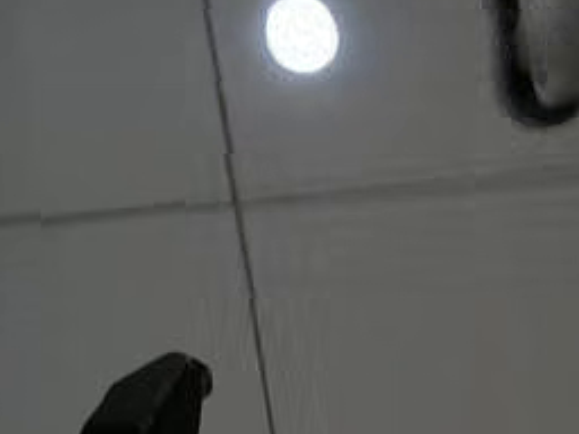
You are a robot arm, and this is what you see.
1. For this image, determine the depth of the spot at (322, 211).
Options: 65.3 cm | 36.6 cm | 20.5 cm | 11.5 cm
65.3 cm
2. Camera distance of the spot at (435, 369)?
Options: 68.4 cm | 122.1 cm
68.4 cm
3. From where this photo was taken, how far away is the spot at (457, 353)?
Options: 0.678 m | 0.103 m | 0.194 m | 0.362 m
0.678 m
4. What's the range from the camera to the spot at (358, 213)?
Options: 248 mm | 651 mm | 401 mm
651 mm
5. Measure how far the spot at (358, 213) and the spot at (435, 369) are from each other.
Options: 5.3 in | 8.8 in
5.3 in
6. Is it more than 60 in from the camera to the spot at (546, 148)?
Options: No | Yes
No
